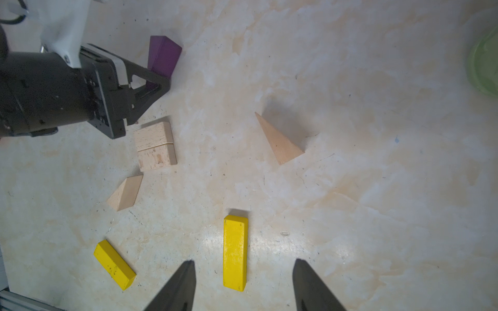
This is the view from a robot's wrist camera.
**Do you know how wide the yellow bar seen at (235, 253) is?
A. 3.2cm
B. 6.3cm**
A

**Quick question, how long is the yellow bar seen at (235, 253)?
A. 33.2cm
B. 63.1cm
C. 17.5cm
D. 9.2cm**
D

**What's the 3D distance the purple wedge seen at (164, 58) to the yellow bar seen at (235, 253)?
A. 54.8cm
B. 25.3cm**
B

